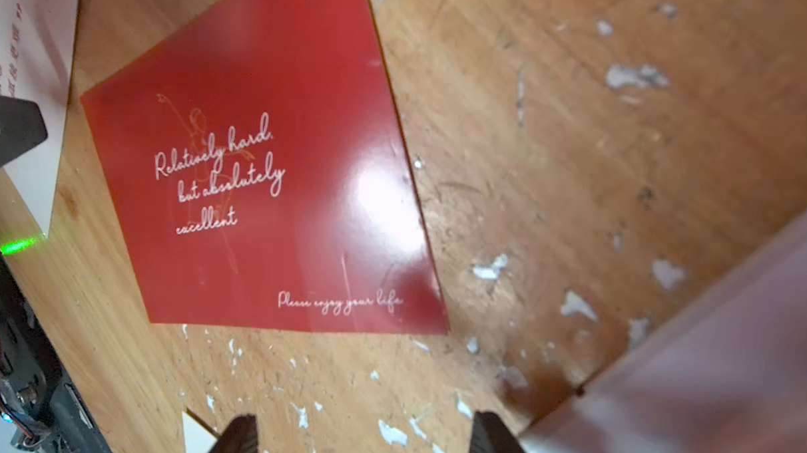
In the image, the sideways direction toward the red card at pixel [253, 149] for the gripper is left.
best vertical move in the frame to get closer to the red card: up
